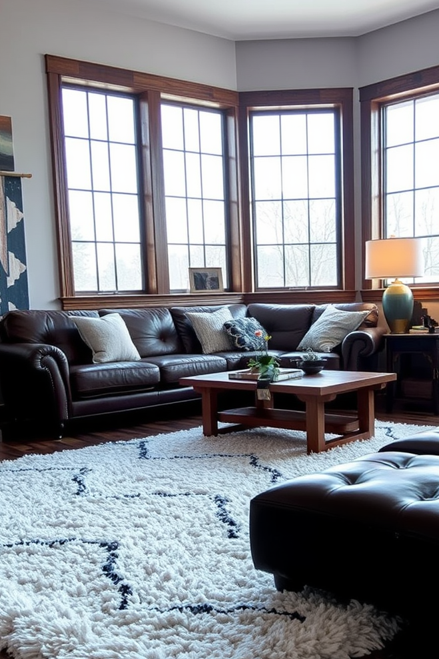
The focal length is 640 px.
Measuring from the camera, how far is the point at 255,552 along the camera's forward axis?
1765 millimetres

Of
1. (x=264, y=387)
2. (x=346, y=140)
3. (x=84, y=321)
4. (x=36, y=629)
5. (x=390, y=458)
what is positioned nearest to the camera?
(x=36, y=629)

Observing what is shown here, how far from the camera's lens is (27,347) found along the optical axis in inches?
163

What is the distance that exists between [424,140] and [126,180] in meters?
2.65

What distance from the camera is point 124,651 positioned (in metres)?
1.50

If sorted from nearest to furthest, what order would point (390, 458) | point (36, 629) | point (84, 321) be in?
point (36, 629)
point (390, 458)
point (84, 321)

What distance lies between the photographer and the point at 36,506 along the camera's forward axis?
268 centimetres

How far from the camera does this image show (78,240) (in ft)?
17.6

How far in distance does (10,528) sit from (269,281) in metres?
4.18

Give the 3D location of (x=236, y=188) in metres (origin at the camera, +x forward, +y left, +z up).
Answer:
(6.20, -0.17, 1.36)

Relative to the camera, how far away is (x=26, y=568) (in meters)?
2.03

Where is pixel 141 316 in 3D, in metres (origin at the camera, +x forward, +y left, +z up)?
(5.21, 0.63, 0.11)

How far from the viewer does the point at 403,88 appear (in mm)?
5575

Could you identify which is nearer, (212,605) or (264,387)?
(212,605)

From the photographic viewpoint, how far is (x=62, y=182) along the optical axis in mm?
5196

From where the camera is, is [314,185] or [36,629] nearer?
[36,629]

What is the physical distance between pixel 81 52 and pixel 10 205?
1.43 metres

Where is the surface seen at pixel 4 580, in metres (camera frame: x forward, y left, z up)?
(1.95, 0.65, -0.77)

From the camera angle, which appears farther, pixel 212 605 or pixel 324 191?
pixel 324 191

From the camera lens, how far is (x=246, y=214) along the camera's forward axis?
6.16m

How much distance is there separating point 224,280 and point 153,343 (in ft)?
4.31

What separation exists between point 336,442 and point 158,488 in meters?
1.11

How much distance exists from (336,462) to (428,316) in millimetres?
2445
